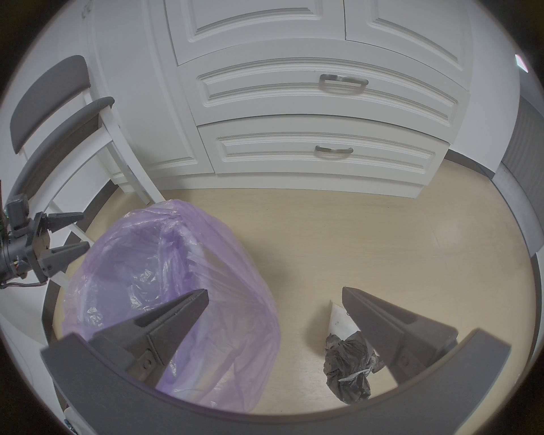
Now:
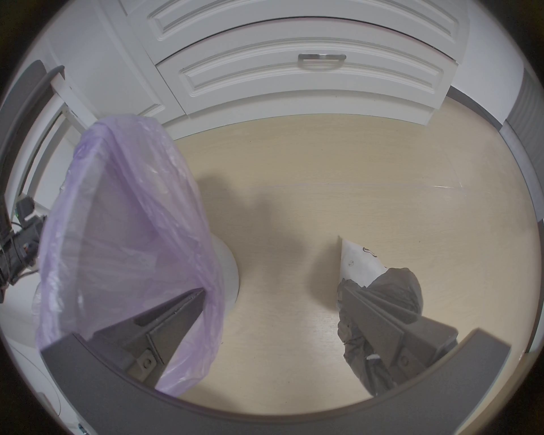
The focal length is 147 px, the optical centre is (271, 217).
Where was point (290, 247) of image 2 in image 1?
[292, 306]
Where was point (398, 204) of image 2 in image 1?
[380, 276]
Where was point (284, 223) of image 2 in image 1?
[289, 287]
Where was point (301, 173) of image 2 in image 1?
[306, 246]
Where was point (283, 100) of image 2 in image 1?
[298, 178]
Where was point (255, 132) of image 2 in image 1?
[272, 202]
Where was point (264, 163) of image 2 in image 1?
[277, 233]
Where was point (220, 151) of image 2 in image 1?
[240, 214]
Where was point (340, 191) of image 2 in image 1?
[335, 264]
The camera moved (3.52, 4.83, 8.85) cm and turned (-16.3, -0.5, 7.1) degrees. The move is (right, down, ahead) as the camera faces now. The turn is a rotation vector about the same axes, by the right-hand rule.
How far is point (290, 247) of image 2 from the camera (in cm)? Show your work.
Same point in image 1: (292, 306)
Lens distortion: too large to triangulate
Depth by eye ≈ 24.9 cm
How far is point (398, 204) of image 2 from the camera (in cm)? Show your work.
Same point in image 1: (380, 276)
Lens distortion: too large to triangulate
Depth by eye ≈ 23.7 cm
